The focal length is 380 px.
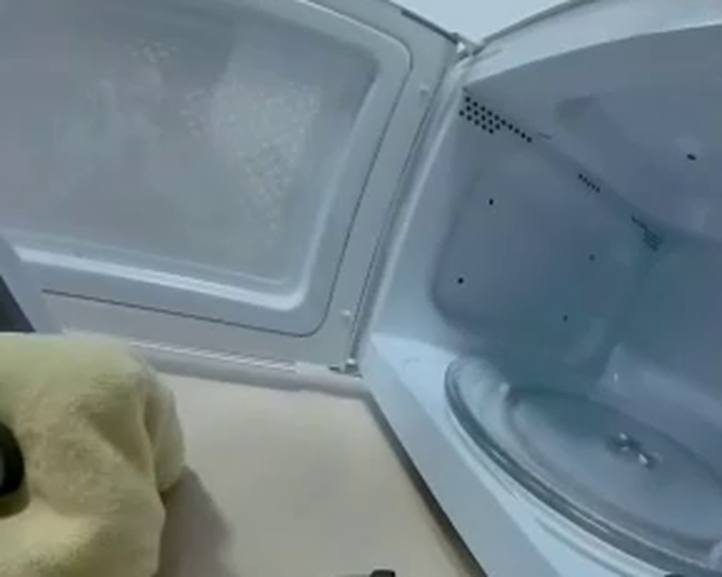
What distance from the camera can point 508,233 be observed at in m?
0.272

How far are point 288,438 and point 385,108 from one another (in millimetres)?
202

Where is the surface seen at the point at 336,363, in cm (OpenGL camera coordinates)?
(-1.8, -5.1, -27.1)

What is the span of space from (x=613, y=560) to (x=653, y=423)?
0.233 m

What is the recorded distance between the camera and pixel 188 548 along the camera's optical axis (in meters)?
0.129

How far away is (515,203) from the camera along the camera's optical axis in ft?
0.872

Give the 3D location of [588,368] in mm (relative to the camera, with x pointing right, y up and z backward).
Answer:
(223, -73, -325)

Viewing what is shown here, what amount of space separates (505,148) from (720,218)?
17.3 cm

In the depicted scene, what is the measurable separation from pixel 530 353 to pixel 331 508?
0.740 ft

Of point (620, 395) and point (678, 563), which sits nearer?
point (678, 563)

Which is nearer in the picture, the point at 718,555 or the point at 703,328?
the point at 718,555

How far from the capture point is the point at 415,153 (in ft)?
0.814

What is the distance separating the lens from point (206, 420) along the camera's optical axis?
0.215m

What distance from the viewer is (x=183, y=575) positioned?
11.6 cm

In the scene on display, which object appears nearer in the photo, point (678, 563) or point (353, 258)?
point (678, 563)

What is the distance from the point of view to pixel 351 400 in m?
0.273

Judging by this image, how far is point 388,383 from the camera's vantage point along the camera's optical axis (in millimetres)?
220

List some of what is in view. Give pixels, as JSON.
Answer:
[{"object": "round clear glass turntable plate", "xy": [645, 465]}]
